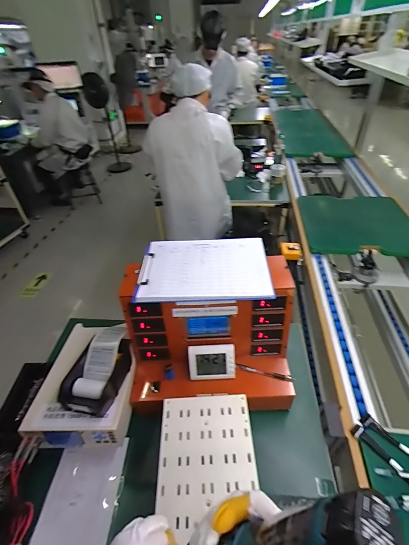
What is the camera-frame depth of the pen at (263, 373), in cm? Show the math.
Edge pixels: (236, 366), (293, 379)
Actual span across the line of sight ≈ 14.8 cm
Span in the image = √((293 − 236)² + (379 − 366)²) = 58 px
Focal length ≈ 280 px
Depth = focal length × actual span / span in the image = 280 × 14.8 / 58 = 71.4 cm
